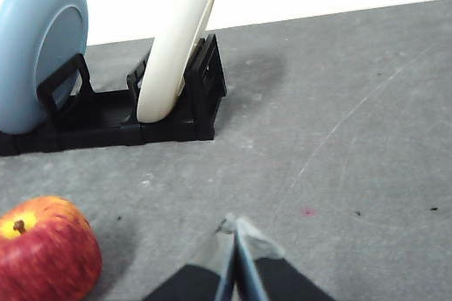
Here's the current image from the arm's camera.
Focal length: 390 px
Query: Would the apple be too far away for the gripper fingertips to reach if they can move at most 20 cm in a straight line?
Result: No.
Query: If the gripper wants to line up with the light blue plate located at (x=39, y=30), which way should it move laterally?
Result: Left.
Query: Is the light blue plate located at (x=39, y=30) at a smaller or larger distance from the camera than the apple? Say closer or farther.
Result: Farther.
